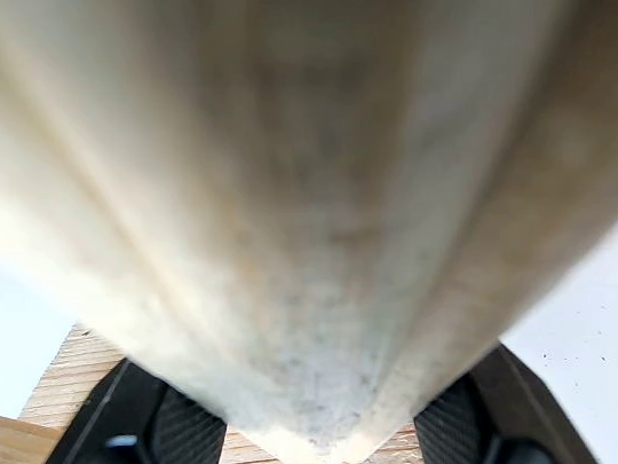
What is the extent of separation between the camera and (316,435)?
0.073 meters

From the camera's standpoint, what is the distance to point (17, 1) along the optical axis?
3.3 centimetres

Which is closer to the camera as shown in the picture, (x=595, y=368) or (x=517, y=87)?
(x=517, y=87)

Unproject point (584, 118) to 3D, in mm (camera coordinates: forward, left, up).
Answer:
(39, -30, 12)

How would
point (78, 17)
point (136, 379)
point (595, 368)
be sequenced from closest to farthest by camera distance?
1. point (78, 17)
2. point (136, 379)
3. point (595, 368)

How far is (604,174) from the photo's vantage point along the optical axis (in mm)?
44

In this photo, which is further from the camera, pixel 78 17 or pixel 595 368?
pixel 595 368

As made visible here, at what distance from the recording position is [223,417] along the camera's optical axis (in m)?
0.069

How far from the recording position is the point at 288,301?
49mm

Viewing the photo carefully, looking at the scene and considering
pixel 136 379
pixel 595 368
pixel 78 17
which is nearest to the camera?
pixel 78 17

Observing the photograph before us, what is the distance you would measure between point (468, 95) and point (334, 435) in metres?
0.070

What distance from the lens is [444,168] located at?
0.129ft

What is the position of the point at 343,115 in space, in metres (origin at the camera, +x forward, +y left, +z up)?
(0.036, -0.004, 0.012)

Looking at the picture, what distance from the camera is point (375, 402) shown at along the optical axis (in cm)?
6.5

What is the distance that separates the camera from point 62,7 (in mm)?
33

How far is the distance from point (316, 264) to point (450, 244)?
1.7 cm

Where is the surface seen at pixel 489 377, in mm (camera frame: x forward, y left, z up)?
(58, -31, -25)

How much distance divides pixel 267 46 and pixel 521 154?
30mm

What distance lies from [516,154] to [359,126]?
1.9cm

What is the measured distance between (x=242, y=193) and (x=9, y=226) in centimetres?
3.1

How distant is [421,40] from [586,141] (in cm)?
2.3

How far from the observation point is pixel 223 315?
5.1 cm
